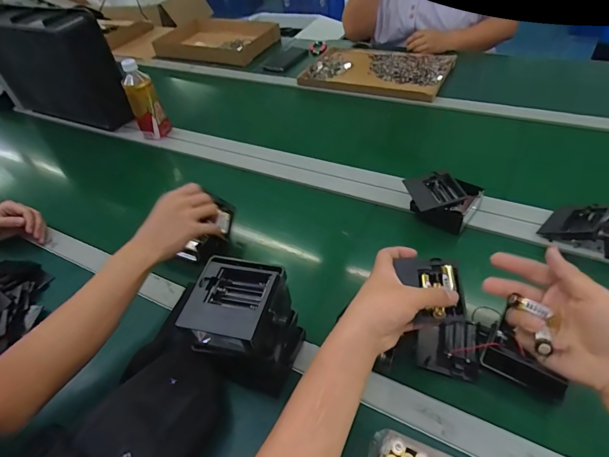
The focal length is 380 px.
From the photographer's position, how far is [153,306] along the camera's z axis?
1.978ft

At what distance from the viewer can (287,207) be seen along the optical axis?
103.1 centimetres

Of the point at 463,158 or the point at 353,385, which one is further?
the point at 463,158

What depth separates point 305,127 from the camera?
1276 millimetres

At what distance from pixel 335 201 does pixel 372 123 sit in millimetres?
390

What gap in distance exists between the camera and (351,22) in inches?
48.78

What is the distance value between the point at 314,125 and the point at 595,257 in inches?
35.51

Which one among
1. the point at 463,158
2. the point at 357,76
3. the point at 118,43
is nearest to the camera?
the point at 357,76

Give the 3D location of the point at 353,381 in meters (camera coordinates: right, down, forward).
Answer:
(0.048, 0.149, 0.371)

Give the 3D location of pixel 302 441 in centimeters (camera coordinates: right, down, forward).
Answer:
(-0.2, 19.4, 34.7)

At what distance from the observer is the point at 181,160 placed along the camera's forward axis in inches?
36.44

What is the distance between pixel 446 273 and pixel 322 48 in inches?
42.44

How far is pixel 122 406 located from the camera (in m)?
0.413

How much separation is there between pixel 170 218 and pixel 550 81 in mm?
1280

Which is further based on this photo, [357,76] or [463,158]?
[463,158]

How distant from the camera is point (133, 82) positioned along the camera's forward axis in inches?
34.63

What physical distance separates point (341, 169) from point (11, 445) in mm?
845

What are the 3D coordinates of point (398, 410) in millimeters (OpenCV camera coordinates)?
(109, 212, 441)

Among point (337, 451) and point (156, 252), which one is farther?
point (156, 252)

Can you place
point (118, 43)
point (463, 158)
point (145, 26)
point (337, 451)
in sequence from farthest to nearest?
point (145, 26) > point (118, 43) > point (463, 158) > point (337, 451)

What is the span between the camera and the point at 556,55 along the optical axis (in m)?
1.184

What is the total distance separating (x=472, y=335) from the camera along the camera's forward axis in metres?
0.484

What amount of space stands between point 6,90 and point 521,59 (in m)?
1.690
